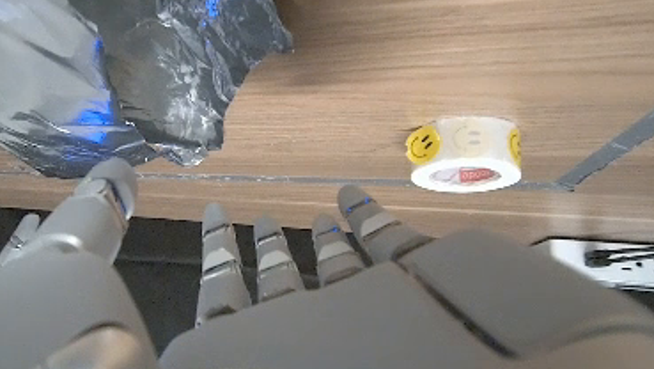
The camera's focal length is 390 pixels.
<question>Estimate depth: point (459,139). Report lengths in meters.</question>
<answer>0.294m</answer>
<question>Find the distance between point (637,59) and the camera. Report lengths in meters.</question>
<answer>0.239m</answer>
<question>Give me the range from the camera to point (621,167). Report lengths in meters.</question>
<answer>0.372m</answer>
